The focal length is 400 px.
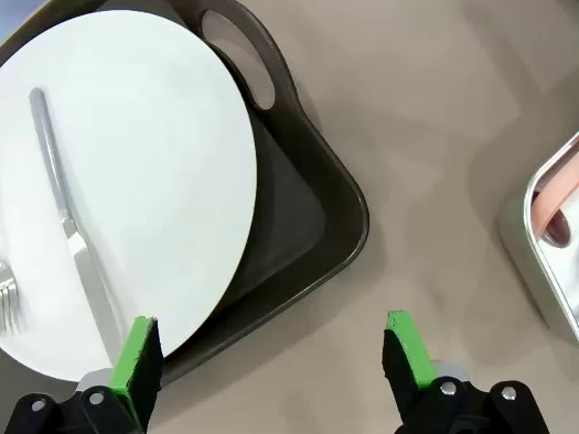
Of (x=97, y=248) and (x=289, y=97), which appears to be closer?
(x=289, y=97)

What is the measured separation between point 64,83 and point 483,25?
30.9 cm

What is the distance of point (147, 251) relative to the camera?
0.764ft

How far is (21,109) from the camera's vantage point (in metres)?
0.247

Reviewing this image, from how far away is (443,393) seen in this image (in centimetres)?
9.4

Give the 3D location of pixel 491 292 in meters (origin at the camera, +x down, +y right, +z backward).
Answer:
(0.048, 0.128, -0.229)

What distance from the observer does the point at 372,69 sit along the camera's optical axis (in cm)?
24.8

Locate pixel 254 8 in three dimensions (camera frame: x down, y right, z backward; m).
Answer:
(-0.148, -0.024, -0.258)

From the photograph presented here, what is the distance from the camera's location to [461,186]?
9.32 inches

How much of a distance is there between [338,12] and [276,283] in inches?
7.36

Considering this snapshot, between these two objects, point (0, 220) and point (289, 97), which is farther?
point (0, 220)

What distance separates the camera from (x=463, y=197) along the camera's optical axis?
0.236m

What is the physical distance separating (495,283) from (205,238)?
18.1 centimetres

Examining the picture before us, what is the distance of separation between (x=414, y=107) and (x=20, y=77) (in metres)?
0.287

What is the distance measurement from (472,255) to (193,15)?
0.798 ft

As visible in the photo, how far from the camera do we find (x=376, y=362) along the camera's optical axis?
9.05 inches

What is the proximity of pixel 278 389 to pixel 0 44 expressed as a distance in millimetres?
328

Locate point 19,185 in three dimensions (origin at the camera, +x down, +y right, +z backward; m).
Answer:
(-0.023, -0.196, -0.245)

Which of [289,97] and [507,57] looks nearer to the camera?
[289,97]

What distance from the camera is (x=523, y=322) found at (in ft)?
0.740

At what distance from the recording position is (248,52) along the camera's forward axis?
10.01 inches
